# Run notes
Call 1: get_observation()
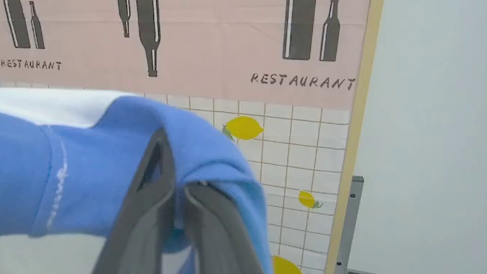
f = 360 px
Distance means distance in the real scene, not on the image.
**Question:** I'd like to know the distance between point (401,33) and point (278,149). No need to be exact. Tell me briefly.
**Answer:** Looks like 13 inches.

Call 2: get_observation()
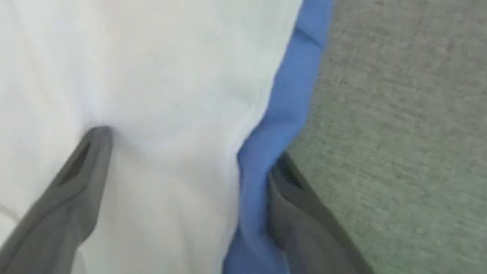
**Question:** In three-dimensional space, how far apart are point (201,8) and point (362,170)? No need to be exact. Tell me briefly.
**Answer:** Close to 2 inches.

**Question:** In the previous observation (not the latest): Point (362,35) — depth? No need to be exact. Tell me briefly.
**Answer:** Estimated at 24 inches.

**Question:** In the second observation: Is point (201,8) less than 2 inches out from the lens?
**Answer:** no

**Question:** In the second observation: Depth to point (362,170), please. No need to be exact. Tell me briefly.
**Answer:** About 4 inches from the camera.

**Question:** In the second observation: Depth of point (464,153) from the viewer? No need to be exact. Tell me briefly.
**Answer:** Looks like 4 inches.

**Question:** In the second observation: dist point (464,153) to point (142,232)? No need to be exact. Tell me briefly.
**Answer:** approx 3 inches

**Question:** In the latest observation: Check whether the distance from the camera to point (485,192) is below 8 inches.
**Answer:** yes

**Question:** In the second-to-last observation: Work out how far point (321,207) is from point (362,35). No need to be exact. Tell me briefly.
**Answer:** Roughly 14 inches in a straight line.

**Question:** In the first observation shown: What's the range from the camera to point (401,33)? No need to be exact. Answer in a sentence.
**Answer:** It's 30 inches away.

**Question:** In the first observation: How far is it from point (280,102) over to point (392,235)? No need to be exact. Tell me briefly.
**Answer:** Roughly 21 inches.

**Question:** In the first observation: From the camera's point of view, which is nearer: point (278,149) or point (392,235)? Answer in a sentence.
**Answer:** Point (278,149) is closer.

